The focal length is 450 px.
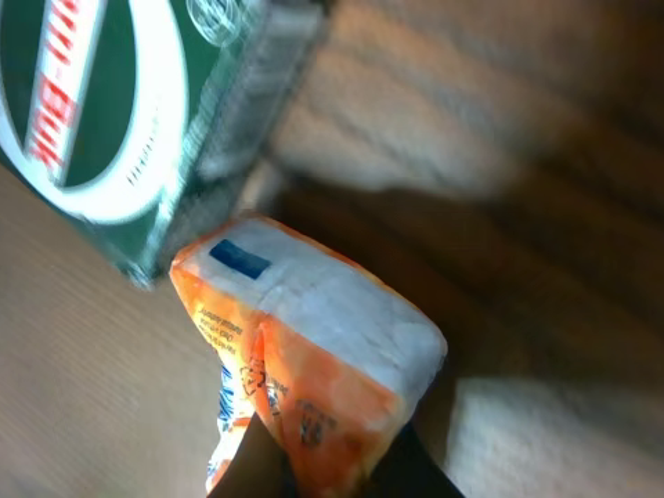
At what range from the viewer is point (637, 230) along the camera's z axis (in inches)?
2.76

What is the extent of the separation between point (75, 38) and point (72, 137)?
0.057 feet

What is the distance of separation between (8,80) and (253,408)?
0.076m

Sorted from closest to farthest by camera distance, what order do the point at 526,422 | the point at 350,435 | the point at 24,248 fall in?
the point at 350,435 < the point at 526,422 < the point at 24,248

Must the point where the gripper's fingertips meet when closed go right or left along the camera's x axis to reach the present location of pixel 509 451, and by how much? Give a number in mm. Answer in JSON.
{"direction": "right", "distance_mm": 41}

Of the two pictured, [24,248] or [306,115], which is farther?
[24,248]

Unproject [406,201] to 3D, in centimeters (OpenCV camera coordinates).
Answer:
(1.4, -0.9, 8.4)

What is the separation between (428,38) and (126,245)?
0.065 meters

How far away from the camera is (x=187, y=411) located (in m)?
0.138

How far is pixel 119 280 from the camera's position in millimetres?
129

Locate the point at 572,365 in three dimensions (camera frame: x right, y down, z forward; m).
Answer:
(0.043, 0.021, 0.082)

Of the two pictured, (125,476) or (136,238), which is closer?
(136,238)

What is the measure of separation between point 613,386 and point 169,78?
90 millimetres

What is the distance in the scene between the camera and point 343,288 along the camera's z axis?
7.8 centimetres

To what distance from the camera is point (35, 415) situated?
19.0 centimetres

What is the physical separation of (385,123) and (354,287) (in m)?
0.030

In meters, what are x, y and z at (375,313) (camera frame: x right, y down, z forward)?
(0.007, 0.011, 0.076)

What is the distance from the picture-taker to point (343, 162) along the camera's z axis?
8.6cm

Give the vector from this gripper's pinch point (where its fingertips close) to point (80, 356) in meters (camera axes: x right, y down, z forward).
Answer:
(-0.085, 0.004, 0.060)

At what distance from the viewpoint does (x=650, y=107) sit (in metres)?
0.064

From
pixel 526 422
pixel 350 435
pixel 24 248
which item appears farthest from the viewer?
pixel 24 248

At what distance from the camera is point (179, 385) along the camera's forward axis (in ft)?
0.443

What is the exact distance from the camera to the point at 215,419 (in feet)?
0.436

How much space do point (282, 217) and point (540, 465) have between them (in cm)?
7.3

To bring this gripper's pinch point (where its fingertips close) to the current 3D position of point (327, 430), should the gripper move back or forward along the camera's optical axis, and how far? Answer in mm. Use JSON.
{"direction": "back", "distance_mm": 28}

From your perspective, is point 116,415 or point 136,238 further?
point 116,415

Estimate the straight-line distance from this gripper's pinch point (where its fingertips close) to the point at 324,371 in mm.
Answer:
30
